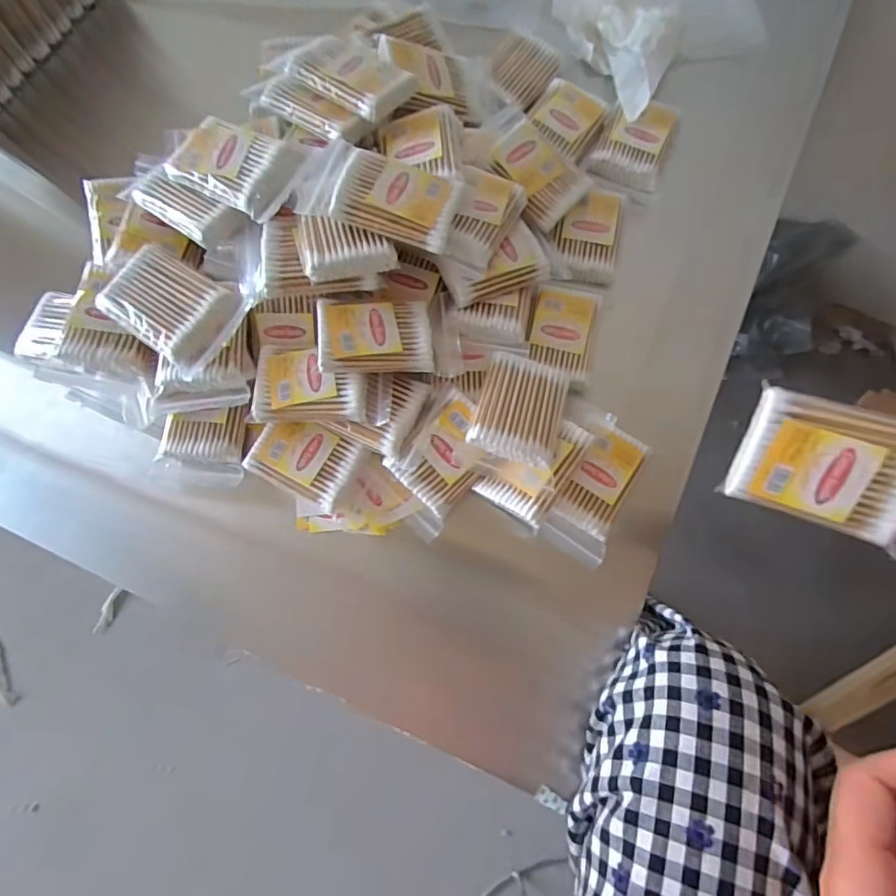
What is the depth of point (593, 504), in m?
0.340
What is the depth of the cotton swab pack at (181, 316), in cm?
34.3
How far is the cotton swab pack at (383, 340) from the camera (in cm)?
34.1
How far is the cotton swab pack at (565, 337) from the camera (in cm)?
38.0
